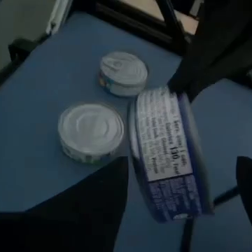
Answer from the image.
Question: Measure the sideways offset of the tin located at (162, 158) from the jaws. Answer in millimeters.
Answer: 10 mm to the left

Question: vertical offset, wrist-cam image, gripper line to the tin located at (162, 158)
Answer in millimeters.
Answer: 4 mm up

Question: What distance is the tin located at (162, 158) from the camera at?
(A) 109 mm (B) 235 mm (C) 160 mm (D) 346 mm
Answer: (A) 109 mm

